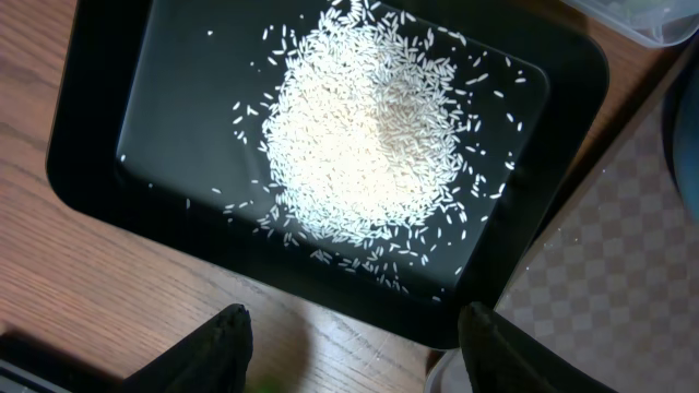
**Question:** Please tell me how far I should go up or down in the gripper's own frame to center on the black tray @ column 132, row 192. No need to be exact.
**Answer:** It's 0.03m down in the gripper's frame.

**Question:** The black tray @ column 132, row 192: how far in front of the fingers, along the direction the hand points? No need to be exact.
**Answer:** About 0.15m, forward only.

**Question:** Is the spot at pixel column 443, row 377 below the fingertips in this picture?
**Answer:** Yes.

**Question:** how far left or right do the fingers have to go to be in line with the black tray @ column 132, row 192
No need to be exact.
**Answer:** About 0.15m to the left, I think.

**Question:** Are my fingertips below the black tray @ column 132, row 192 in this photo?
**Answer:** Yes.

